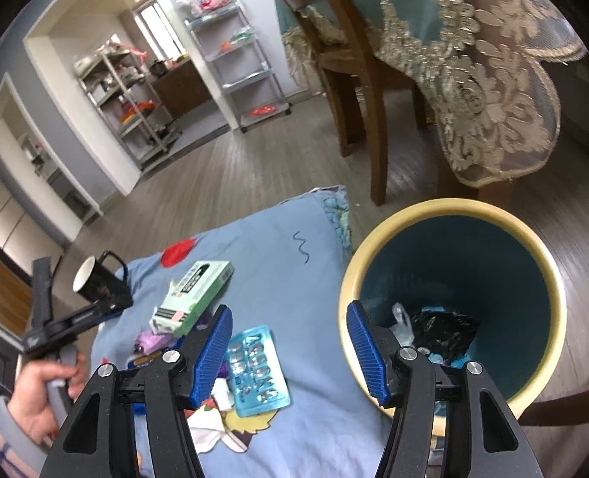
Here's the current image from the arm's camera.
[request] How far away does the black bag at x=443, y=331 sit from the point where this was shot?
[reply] It's roughly 31.5 centimetres from the lens.
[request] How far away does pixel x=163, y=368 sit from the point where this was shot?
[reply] It's roughly 6.3 centimetres from the lens.
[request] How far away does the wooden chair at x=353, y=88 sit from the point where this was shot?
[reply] It's roughly 71.6 centimetres from the lens.
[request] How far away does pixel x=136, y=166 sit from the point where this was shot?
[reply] It's roughly 190.8 centimetres from the lens.
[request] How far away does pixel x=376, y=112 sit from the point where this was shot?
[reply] It's roughly 43.6 centimetres from the lens.
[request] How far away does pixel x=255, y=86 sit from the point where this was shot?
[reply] It's roughly 133.8 centimetres from the lens.
